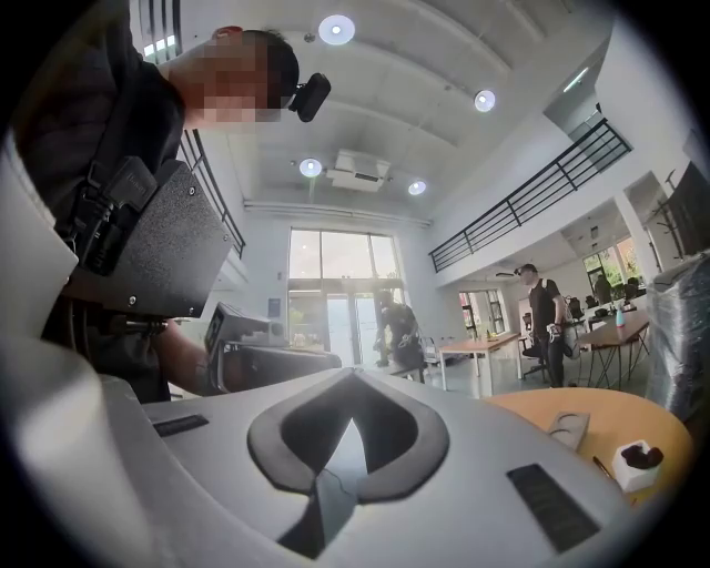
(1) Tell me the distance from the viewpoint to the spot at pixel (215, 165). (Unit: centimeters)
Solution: It's roughly 270.1 cm from the lens.
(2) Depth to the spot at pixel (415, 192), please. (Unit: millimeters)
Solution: Looks like 5658 mm.
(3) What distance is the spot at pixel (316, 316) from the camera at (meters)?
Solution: It's about 5.374 m away.
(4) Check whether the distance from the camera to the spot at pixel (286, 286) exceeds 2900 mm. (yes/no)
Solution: Yes
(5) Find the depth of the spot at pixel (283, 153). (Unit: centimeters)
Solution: The spot at pixel (283, 153) sits about 446.9 cm away.
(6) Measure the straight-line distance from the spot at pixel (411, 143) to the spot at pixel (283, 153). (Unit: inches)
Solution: Straight line: 171.2 in.
